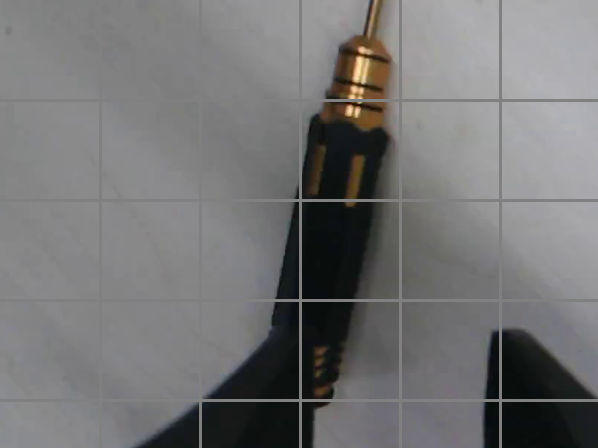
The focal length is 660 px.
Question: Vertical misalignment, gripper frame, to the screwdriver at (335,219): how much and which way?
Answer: Move 1.8 cm up.

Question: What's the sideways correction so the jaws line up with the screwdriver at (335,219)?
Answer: Roughly 1.4 cm left for the screwdriver at (335,219).

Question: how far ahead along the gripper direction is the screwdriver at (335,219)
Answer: Around 3.4 cm to go.

